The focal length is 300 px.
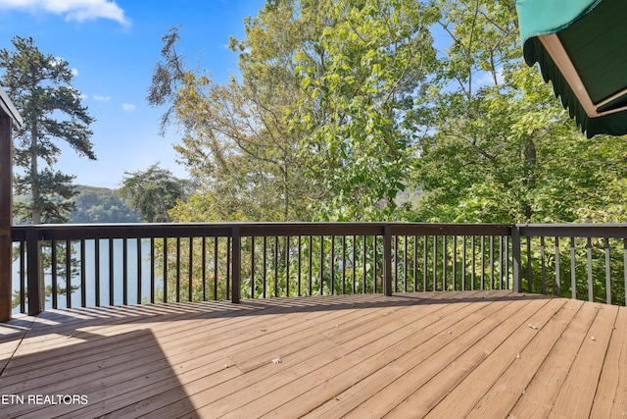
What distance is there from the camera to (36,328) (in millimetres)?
2363

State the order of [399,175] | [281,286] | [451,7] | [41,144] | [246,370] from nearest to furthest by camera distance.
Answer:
[246,370], [399,175], [281,286], [451,7], [41,144]

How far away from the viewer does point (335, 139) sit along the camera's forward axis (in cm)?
507

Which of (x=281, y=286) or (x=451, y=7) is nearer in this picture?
(x=281, y=286)

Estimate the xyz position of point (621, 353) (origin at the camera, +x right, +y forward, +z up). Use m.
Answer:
(2.00, 1.95, -0.94)

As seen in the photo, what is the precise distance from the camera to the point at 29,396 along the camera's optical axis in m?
1.47

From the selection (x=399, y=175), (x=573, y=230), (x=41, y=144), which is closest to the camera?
(x=573, y=230)

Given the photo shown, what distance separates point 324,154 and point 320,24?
16.2 feet

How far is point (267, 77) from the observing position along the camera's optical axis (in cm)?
925

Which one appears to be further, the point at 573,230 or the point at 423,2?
the point at 423,2

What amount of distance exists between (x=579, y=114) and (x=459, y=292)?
227 cm

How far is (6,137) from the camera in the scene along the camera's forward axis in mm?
2518

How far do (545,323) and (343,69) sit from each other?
162 inches

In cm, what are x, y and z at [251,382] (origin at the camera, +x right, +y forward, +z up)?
(-33, 160, -92)

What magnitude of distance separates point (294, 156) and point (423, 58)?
397 cm

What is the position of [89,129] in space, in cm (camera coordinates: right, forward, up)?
(-929, 1246, 333)

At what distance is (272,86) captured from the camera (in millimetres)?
9219

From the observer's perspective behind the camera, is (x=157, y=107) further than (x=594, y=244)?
Yes

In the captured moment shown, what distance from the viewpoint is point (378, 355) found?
1.91 m

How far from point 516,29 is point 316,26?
17.4 feet

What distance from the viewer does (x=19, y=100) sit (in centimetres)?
1102

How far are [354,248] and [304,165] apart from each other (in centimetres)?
356

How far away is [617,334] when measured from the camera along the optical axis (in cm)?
229
